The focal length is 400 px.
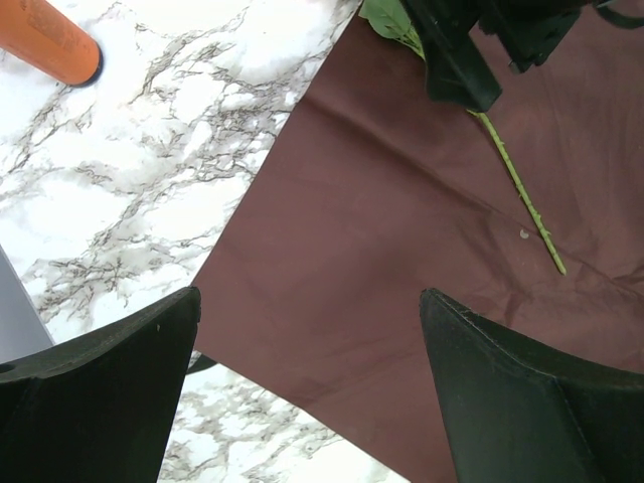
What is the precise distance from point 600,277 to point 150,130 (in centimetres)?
48.0

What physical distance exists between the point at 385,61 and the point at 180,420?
1.396ft

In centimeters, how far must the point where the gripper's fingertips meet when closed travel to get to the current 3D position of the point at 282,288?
25.6

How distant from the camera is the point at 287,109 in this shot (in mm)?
402

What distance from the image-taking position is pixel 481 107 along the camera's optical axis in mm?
271

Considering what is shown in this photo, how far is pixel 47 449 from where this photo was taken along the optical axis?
69 millimetres

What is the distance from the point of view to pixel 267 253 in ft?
1.319

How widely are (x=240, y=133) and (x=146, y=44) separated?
0.140 metres

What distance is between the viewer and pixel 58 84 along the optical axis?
1.366ft

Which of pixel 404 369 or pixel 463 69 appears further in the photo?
pixel 404 369

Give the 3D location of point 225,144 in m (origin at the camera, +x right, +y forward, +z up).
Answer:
(-0.102, 0.406, 0.105)

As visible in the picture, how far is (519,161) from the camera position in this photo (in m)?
0.387

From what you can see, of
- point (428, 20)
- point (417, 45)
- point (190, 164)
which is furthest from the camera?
point (190, 164)

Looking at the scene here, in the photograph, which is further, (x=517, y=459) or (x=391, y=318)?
(x=391, y=318)

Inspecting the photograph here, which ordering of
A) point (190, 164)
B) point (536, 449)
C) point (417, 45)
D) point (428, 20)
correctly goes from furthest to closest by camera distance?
point (190, 164) > point (417, 45) > point (428, 20) > point (536, 449)

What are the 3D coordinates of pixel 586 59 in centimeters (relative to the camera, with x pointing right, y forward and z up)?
(25.7, 38.3, 18.3)

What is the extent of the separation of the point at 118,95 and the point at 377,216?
0.302m

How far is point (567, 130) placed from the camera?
1.262 ft

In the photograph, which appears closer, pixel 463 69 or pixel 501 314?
pixel 463 69

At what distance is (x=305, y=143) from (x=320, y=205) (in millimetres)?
65

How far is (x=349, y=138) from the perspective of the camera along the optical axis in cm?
39.6

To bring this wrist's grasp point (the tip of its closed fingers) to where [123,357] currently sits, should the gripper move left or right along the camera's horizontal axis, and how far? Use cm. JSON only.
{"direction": "left", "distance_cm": 4.2}

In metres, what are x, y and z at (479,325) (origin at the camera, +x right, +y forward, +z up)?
(0.041, 0.104, -0.021)

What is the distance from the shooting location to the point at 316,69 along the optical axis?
0.400m

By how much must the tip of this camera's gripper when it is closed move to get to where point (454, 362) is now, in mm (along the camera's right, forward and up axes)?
(43, -37, -14)

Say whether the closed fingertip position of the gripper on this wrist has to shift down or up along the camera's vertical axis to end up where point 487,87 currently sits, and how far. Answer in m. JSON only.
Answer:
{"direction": "up", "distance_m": 0.127}

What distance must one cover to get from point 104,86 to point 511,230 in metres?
0.447
